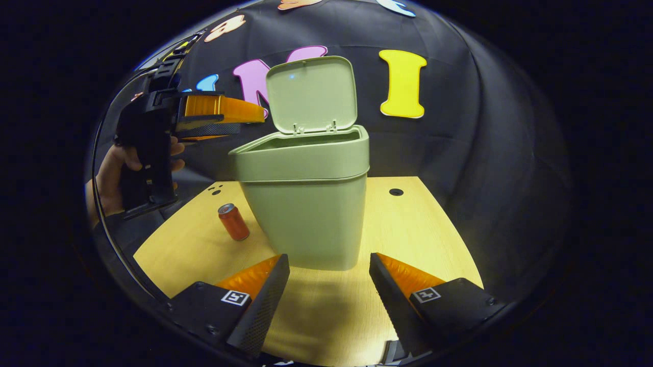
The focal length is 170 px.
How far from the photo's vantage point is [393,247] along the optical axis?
1.185 ft

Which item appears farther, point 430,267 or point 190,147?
point 190,147

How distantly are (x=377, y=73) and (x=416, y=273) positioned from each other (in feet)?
1.85

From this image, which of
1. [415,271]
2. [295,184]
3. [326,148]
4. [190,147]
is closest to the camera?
[415,271]

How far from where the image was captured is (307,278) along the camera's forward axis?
309mm

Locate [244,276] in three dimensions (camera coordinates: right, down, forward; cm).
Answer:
(-6.2, 7.5, 9.7)

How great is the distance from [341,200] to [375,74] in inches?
18.64

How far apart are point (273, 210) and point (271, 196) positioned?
0.03m

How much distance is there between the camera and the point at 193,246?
37.9 centimetres

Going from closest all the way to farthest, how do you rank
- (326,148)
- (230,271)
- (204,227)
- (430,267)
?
(326,148) → (430,267) → (230,271) → (204,227)

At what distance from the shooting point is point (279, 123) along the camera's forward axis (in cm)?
34.4

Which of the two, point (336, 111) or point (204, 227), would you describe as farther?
point (204, 227)

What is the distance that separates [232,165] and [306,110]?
0.707 ft

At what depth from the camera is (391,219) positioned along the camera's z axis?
17.92 inches

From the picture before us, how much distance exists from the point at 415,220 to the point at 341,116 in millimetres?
387

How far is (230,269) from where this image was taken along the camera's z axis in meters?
0.32

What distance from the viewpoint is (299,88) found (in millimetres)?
289

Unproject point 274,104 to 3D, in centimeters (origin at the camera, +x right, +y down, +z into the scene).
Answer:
(-11.9, -22.1, 31.4)

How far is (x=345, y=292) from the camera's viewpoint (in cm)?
26.9

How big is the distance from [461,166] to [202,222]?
3.657 ft

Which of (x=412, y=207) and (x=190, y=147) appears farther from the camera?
(x=190, y=147)

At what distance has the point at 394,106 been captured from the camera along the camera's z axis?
0.44 m

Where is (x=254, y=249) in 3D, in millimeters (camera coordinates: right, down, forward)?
(-198, 186, 391)
